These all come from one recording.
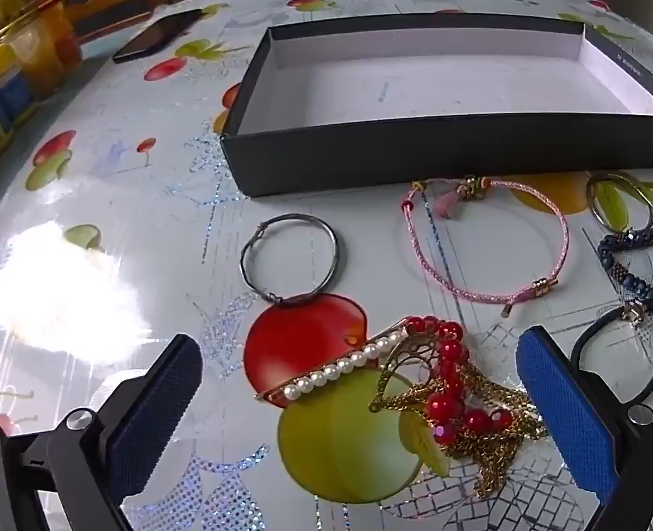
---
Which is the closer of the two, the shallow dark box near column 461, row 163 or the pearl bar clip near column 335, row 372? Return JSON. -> {"estimate": "pearl bar clip"}
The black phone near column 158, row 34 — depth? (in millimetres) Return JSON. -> {"estimate_mm": 433}
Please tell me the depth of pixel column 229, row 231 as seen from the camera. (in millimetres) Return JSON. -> {"estimate_mm": 197}
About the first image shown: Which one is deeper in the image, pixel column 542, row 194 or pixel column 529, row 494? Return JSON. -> {"estimate": "pixel column 542, row 194"}
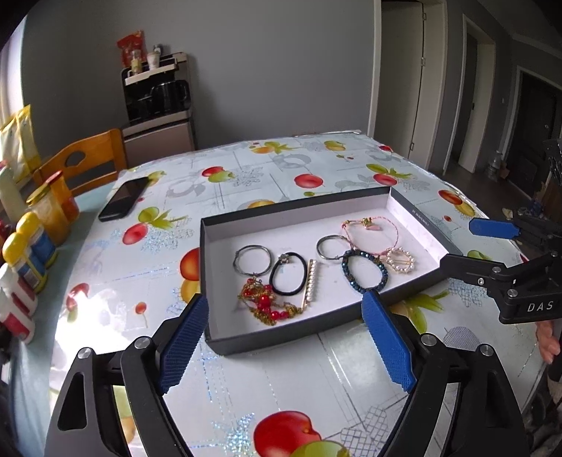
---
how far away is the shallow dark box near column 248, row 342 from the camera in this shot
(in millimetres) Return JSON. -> {"estimate_mm": 171}
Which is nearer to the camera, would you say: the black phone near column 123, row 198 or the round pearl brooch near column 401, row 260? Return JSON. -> {"estimate": "round pearl brooch"}
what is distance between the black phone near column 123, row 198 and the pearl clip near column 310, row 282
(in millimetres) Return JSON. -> {"estimate_mm": 433}
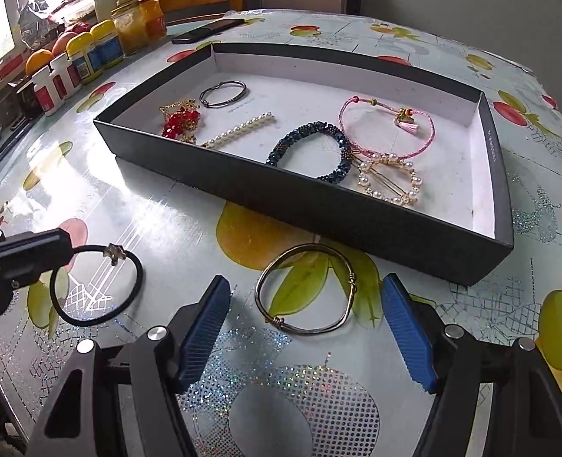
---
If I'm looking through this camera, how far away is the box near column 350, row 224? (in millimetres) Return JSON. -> {"estimate_mm": 120}
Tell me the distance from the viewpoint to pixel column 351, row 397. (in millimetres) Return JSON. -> {"estimate_mm": 94}
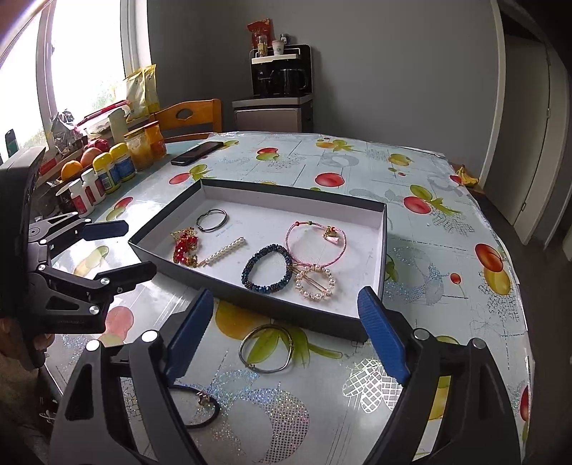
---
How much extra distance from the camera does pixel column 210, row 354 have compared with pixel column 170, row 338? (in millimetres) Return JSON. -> {"estimate_mm": 100}
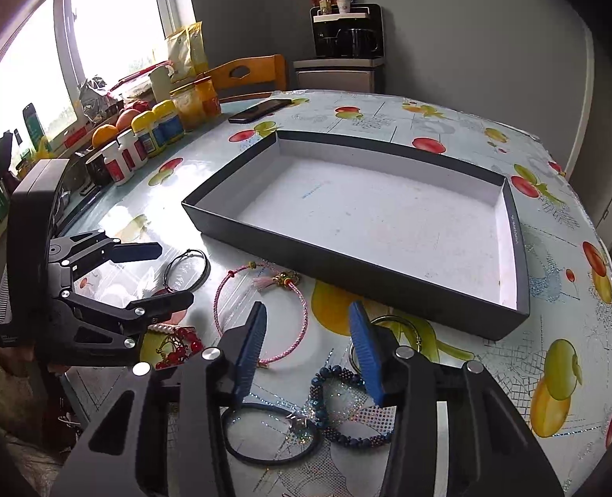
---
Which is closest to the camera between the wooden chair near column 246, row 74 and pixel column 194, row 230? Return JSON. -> {"estimate": "pixel column 194, row 230"}
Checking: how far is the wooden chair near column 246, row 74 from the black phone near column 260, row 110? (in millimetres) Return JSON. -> {"estimate_mm": 401}
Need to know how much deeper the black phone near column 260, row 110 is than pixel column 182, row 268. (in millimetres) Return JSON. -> {"estimate_mm": 289}
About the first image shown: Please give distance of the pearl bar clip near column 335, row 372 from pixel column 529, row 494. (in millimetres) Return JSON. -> {"estimate_mm": 85}
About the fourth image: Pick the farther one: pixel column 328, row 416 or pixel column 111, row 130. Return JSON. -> {"estimate": "pixel column 111, row 130"}
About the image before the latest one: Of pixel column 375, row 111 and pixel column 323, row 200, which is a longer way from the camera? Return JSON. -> {"estimate": "pixel column 375, row 111"}
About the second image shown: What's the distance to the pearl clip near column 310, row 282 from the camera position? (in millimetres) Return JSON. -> {"estimate_mm": 242}
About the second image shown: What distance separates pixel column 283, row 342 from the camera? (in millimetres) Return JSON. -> {"estimate_mm": 193}
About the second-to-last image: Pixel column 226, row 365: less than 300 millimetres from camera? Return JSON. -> {"estimate": true}
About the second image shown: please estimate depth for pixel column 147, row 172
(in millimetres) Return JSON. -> {"estimate_mm": 520}
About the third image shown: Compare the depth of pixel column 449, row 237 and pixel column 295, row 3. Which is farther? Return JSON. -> {"estimate": "pixel column 295, row 3"}
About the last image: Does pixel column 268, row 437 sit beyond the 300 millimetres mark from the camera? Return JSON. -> {"estimate": false}
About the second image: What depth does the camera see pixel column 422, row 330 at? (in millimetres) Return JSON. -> {"estimate_mm": 189}
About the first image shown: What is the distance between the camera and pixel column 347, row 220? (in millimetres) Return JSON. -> {"estimate_mm": 191}
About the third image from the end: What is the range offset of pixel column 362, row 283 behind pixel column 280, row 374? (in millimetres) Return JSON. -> {"estimate_mm": 20}
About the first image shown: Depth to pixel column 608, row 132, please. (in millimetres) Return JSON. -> {"estimate_mm": 164}
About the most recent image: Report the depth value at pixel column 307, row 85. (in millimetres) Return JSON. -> {"estimate_mm": 991}
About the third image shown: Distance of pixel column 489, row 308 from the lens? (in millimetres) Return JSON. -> {"estimate_mm": 105}
